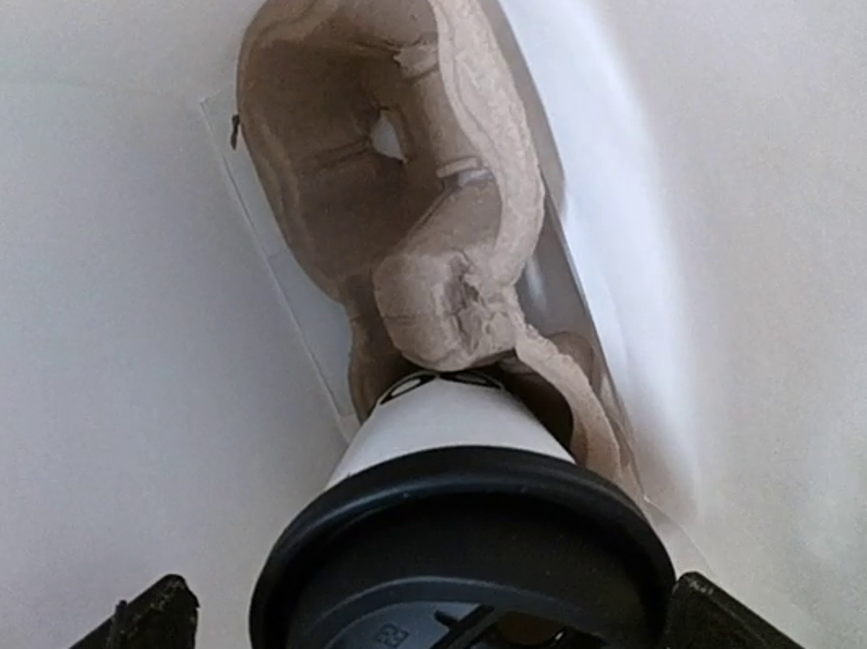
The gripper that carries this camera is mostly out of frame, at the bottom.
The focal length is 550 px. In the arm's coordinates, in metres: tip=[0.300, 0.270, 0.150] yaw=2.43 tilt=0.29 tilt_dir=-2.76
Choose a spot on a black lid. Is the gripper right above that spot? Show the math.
Black lid: pixel (461, 579)
Where the gripper would land: (433, 618)
Offset right in the picture ~ 0.003 m
Offset up in the picture ~ 0.016 m
Picture right, in the arm's axes = (cos(yaw), sin(yaw)) = (cos(2.43), sin(2.43)) = (-0.757, 0.653)
Picture up, in the arm's axes = (-sin(yaw), cos(yaw)) = (-0.653, -0.757)
Move = offset right * picture right + offset up * picture up = 0.003 * (-0.757, 0.653) + 0.016 * (-0.653, -0.757) = (-0.013, -0.010) m
New position = tip + move = (0.300, 0.270) + (-0.013, -0.010) = (0.287, 0.260) m
Length of the move = sqrt((-0.013)**2 + (-0.010)**2) = 0.016 m
Lined up (within 0.02 m)? 0.016 < 0.02, so yes
